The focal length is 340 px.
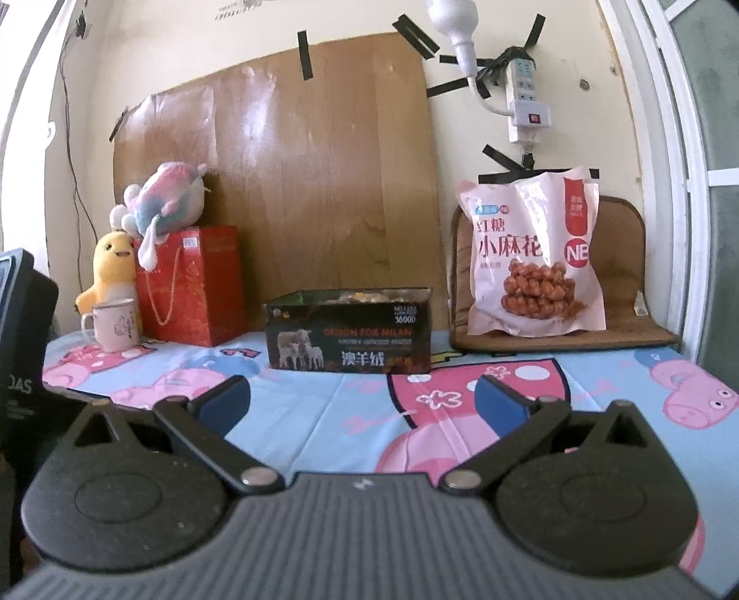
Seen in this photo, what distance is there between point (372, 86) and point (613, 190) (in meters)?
0.462

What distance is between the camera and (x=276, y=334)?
0.405 metres

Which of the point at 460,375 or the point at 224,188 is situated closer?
the point at 460,375

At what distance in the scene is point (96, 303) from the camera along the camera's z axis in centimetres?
50.3

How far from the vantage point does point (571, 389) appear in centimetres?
28.2

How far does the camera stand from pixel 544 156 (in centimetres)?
48.3

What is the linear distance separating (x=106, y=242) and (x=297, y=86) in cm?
47.5

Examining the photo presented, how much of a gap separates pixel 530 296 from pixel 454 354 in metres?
0.134

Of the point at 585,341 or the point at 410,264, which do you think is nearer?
the point at 585,341

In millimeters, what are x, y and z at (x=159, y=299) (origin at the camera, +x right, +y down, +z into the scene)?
(-359, 7, 541)

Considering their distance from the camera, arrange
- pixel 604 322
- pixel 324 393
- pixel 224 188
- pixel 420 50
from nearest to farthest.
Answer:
pixel 324 393 → pixel 604 322 → pixel 420 50 → pixel 224 188

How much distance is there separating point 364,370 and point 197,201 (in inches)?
16.88

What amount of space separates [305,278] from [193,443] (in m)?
0.539

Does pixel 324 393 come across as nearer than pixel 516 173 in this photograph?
Yes

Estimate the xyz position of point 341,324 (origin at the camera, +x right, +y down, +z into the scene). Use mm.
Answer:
(-21, 32, 383)

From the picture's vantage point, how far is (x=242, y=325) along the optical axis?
1.927 feet

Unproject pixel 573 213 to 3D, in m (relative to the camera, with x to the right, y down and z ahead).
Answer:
(0.303, -0.116, 0.411)

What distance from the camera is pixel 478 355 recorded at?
0.403m

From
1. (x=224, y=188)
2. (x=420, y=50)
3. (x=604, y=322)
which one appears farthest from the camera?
(x=224, y=188)

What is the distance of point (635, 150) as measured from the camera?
0.440 meters

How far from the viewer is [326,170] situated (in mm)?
546

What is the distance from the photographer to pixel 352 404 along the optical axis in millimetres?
311

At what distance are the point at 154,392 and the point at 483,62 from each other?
704 mm
